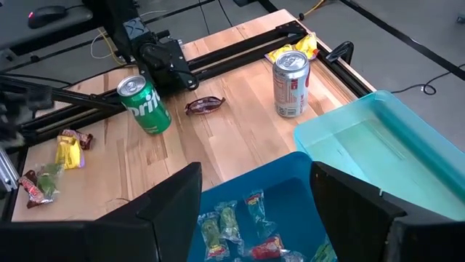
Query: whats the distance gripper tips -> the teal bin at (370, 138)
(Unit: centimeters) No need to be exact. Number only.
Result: 39
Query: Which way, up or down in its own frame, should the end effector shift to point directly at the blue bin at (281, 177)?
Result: down
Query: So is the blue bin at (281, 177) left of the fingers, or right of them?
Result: right
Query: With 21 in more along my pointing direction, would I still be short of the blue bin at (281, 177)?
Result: nope
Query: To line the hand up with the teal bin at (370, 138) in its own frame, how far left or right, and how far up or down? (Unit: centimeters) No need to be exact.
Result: 23 to the right, then 11 down
